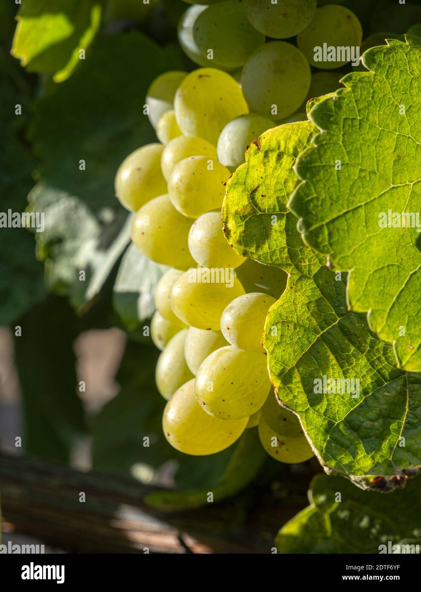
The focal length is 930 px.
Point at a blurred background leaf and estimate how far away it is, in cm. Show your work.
Pixel: (94, 142)
Opposite edges: (58, 291), (122, 33)
Apparent span = √((122 − 58)² + (291 − 33)²) = 266 px
Actual span ≈ 8.7 cm
Depth = focal length × actual span ÷ apparent span = 930 × 8.7 ÷ 266 = 30.4 cm
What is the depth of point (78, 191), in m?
0.305
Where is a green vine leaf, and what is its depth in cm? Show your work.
Pixel: (268, 200)
Opposite edges: (264, 262), (276, 127)
Apparent span = √((276 − 264)² + (262 − 127)²) = 136 px
Actual span ≈ 2.9 cm
Depth = focal length × actual span ÷ apparent span = 930 × 2.9 ÷ 136 = 19.8 cm
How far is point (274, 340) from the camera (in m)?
0.194
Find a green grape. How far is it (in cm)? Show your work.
Pixel: (197, 425)
Opposite edges: (165, 407), (230, 444)
Apparent span = √((230 − 165)² + (444 − 407)²) = 75 px
Actual span ≈ 1.8 cm
Depth = focal length × actual span ÷ apparent span = 930 × 1.8 ÷ 75 = 22.3 cm
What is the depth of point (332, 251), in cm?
18.2
